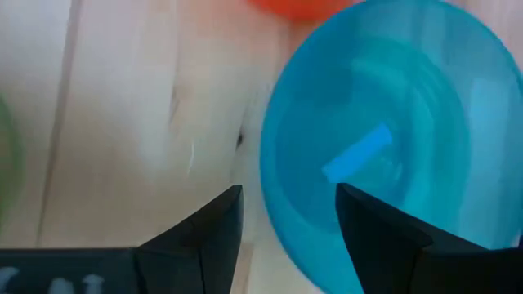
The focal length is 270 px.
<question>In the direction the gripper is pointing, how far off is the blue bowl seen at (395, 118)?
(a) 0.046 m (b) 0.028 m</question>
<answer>(a) 0.046 m</answer>
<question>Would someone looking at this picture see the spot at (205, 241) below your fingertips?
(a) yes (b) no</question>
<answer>(a) yes</answer>
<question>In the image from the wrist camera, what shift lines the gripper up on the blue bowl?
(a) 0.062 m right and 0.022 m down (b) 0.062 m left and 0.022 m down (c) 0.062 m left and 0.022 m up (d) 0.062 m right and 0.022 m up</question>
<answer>(d) 0.062 m right and 0.022 m up</answer>
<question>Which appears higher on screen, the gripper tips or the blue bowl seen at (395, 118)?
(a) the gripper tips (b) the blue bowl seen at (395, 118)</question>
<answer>(b) the blue bowl seen at (395, 118)</answer>
